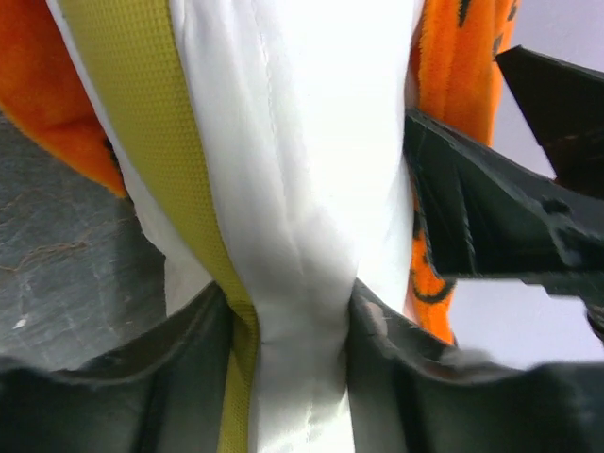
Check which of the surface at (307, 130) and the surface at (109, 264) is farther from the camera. The surface at (109, 264) is farther.
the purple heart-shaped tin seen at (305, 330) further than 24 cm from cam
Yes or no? I don't see the purple heart-shaped tin anywhere in the frame.
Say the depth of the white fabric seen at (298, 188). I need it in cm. Its depth is about 10.9 cm.
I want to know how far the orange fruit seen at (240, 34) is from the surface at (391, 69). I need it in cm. I don't see the orange fruit anywhere in the frame.
